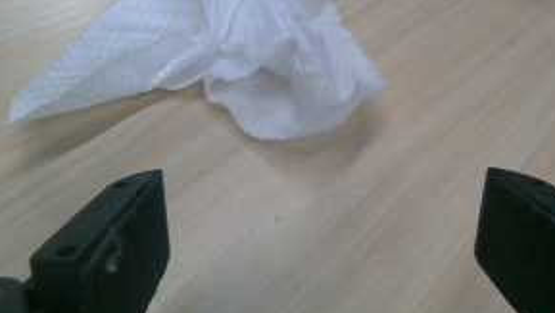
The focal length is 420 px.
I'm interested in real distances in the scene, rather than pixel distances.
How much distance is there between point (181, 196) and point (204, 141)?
0.026 m

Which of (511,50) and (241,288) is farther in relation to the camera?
(511,50)

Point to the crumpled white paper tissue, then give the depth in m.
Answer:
(260, 43), 0.166 m

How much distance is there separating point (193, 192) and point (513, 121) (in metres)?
0.151

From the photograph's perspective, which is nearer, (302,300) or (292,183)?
(302,300)

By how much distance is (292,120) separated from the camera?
0.171 metres

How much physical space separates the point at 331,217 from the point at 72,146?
9.7 centimetres

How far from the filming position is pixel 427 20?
229mm

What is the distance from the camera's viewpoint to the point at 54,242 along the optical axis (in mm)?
66

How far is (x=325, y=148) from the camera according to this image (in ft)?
0.552

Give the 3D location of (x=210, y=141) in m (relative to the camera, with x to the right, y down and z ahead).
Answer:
(-0.026, -0.006, 0.162)

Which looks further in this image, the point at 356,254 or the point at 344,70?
the point at 344,70

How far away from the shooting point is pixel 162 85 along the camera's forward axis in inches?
6.60

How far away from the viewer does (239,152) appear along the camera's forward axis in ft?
0.529

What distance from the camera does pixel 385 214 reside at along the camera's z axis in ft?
0.509

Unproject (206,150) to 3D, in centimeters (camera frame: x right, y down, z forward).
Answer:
(-2.7, -0.2, 15.9)

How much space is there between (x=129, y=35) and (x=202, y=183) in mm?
64

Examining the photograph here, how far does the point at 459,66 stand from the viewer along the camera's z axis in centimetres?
21.1
